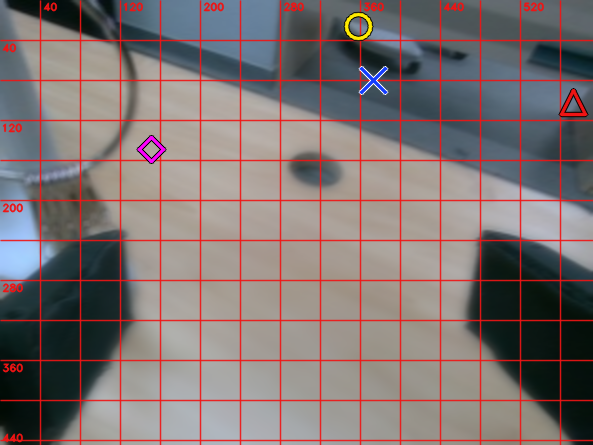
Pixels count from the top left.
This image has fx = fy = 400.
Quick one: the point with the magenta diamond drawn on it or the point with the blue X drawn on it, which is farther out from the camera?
The point with the blue X drawn on it is farther.
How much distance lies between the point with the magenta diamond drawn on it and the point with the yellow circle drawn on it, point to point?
They're about 179.1 centimetres apart.
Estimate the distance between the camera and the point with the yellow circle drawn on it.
About 188.5 centimetres from the camera.
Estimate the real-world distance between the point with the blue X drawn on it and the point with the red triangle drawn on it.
About 93.7 centimetres apart.
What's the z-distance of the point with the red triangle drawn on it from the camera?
Roughly 193.8 centimetres.
